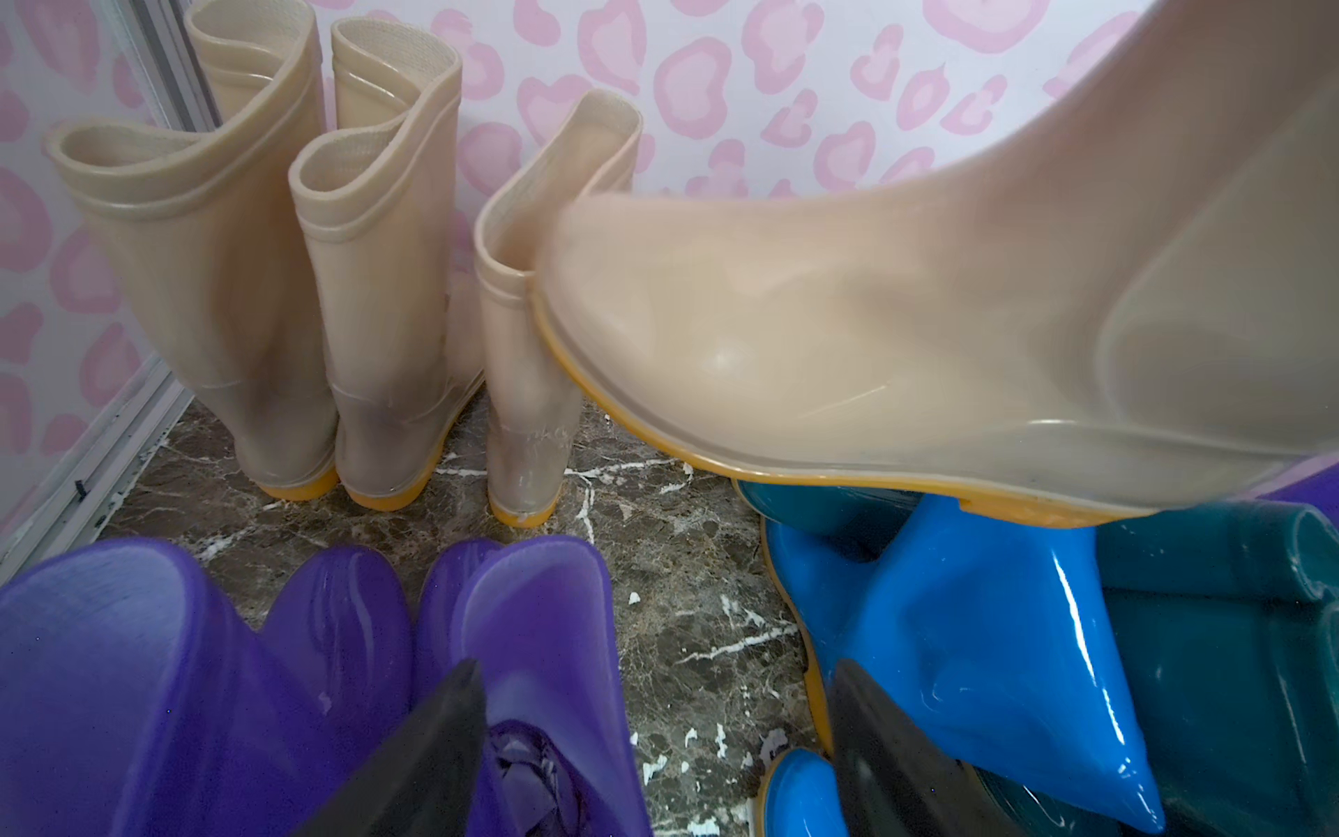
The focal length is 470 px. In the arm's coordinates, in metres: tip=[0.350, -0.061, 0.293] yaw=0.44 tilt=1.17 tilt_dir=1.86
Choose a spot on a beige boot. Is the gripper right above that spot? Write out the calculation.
Beige boot: at (183, 199)
Spot straight below the gripper: (514, 776)
Gap right in the image ~ -0.159 m
Gap up in the image ~ 0.136 m
Image right, in the arm's axes = (cos(yaw), sin(yaw)) = (cos(0.44), sin(0.44)) = (0.905, 0.426)
Image up, in the arm's axes = (-sin(yaw), cos(yaw)) = (-0.426, 0.905)
Move = gap right * image right + gap up * image up = -0.159 * (0.905, 0.426) + 0.136 * (-0.426, 0.905) = (-0.202, 0.055) m
Target = tip + move = (0.350, -0.061) + (-0.202, 0.055) = (0.148, -0.006) m
Distance to move = sqrt((-0.202)**2 + 0.055**2) = 0.209 m
Lined up (within 0.02 m)? 0.209 >= 0.02, so no
